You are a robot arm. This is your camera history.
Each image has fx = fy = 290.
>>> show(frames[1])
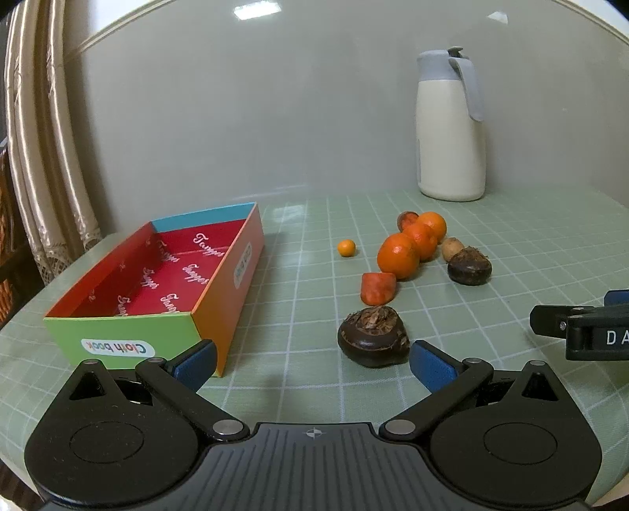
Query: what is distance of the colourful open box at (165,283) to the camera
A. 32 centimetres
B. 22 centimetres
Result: A.
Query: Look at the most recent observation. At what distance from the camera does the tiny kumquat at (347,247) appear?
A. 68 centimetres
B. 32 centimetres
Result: B.
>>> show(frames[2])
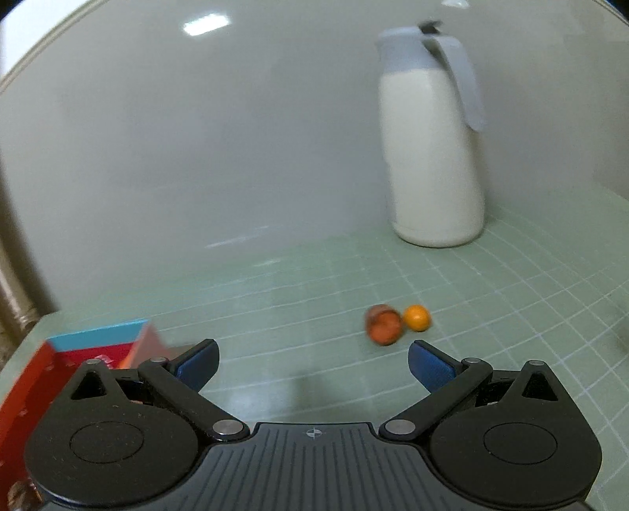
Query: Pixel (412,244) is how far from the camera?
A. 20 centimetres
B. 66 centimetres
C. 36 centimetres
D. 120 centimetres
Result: C.
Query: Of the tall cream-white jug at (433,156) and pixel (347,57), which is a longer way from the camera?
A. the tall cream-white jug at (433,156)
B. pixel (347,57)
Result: B.
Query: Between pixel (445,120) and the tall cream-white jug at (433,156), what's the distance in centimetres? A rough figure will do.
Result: 5 centimetres
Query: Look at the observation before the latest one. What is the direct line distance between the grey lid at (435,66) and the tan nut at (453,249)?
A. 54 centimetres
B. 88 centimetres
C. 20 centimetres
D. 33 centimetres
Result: D.
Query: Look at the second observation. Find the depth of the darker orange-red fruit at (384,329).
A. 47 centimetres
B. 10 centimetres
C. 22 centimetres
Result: C.
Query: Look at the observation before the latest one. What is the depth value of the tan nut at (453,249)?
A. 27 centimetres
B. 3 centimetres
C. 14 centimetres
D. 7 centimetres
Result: A.
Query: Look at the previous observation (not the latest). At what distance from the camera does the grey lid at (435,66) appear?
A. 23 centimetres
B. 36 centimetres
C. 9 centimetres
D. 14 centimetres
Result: B.
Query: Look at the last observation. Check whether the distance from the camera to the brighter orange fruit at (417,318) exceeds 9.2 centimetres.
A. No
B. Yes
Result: B.
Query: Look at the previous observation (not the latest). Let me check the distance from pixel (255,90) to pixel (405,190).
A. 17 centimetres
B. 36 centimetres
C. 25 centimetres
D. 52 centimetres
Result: B.
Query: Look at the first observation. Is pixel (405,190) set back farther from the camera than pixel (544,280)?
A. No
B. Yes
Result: B.
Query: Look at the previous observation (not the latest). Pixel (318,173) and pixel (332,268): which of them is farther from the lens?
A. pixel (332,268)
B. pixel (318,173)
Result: B.
